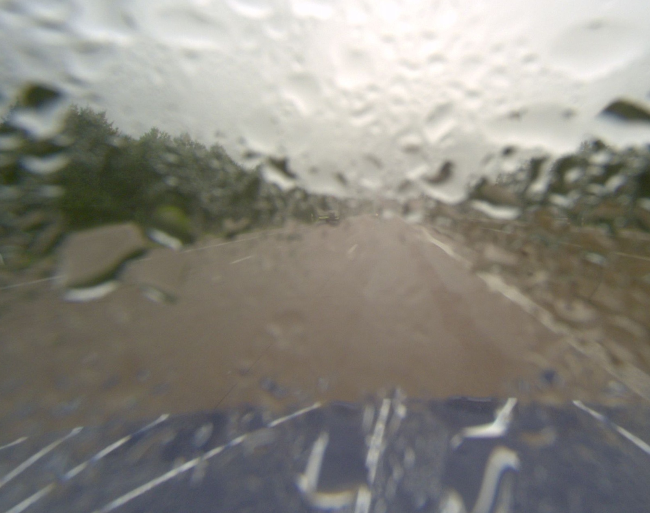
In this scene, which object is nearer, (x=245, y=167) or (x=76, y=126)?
(x=76, y=126)

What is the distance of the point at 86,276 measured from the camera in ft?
40.3

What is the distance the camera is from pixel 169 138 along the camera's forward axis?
172ft

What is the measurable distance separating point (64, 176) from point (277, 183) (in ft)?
161

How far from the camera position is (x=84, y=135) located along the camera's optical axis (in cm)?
4200

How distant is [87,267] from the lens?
1460 cm

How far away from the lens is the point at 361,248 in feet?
51.7

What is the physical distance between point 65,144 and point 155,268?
3651 centimetres

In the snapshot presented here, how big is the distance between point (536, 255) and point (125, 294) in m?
9.00

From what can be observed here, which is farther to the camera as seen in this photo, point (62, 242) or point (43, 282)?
point (62, 242)

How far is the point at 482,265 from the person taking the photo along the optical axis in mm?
9922

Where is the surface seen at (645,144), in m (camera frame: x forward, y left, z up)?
(60.19, -61.99, 21.36)

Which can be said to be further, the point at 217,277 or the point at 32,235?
the point at 32,235

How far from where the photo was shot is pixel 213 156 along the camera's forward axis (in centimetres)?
5956

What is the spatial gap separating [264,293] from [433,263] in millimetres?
5132

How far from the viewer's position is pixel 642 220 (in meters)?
37.0

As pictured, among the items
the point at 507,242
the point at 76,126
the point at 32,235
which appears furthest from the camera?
the point at 76,126

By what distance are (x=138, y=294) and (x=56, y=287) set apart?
3.09 metres

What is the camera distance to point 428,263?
10791mm

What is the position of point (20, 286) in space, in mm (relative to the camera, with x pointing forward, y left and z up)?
(11249, 7634, -656)

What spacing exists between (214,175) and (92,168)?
60.7ft

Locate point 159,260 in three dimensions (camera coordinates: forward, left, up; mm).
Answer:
(15523, 6067, -44)

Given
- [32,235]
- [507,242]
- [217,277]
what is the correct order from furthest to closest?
[32,235] > [217,277] > [507,242]
